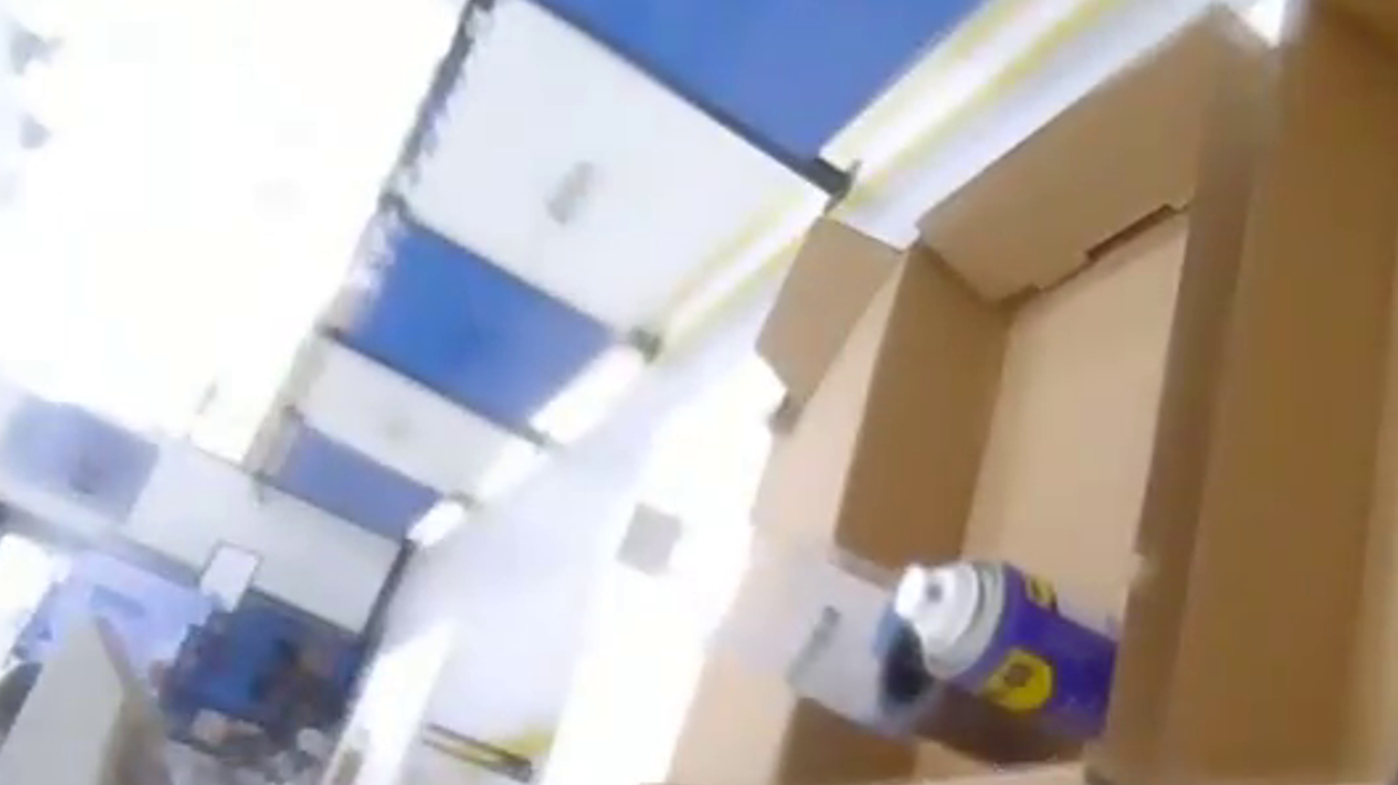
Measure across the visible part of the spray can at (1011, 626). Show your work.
True span ≈ 4.4 cm
Opposite edges: (984, 700), (1030, 576)
Apparent span = √((1030 - 984)² + (700 - 576)²) = 132 px
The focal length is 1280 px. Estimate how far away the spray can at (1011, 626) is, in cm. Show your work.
Distance = focal length · true span / apparent span = 1280 · 4.4 / 132 = 42.7 cm
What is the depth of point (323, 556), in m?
5.318
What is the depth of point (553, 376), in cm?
507.3
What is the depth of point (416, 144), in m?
4.105
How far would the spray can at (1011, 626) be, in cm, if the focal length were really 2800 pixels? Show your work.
Distance = focal length · true span / apparent span = 2800 · 4.4 / 132 = 93.3 cm
